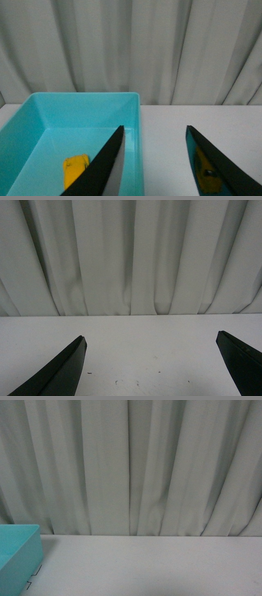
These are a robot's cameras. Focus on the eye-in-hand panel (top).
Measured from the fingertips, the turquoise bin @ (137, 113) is 10.6 inches away.
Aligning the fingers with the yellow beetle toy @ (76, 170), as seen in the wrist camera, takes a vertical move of 8.4 inches down.
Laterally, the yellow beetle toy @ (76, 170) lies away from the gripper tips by 4.4 inches to the left.
